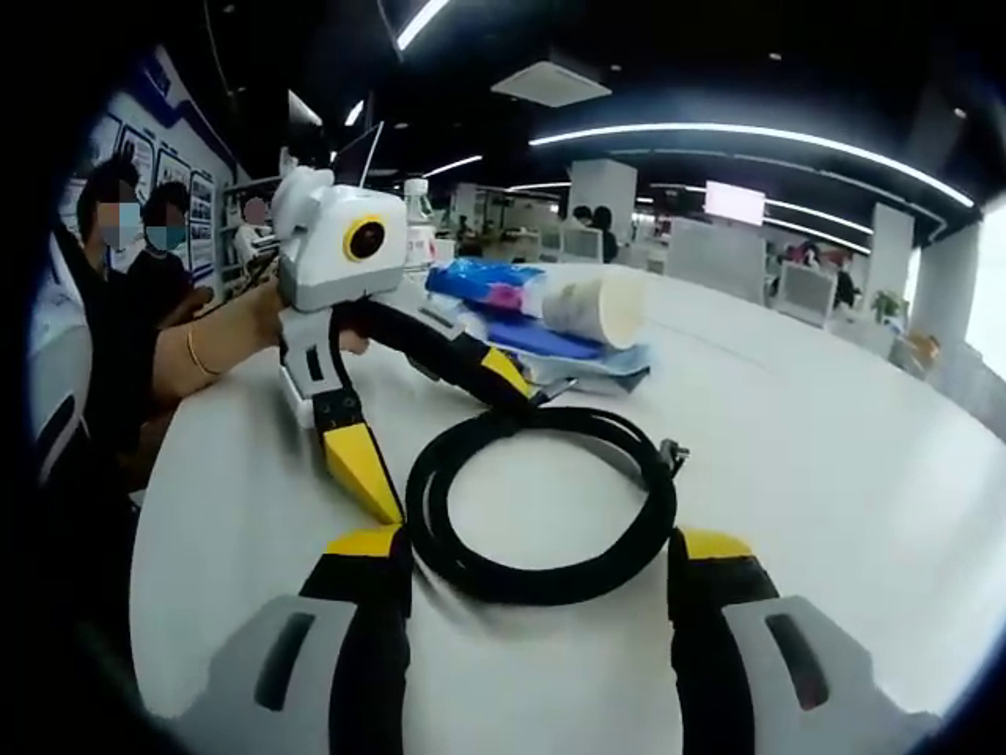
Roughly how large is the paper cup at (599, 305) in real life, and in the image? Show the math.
True size ~ 8.9 cm
Edges: (552, 292), (641, 317)
Size in the image = sqrt((641 - 552)**2 + (317 - 292)**2) = 92 px
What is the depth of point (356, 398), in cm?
14.3
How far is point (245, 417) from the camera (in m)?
0.180
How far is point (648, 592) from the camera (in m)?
0.107
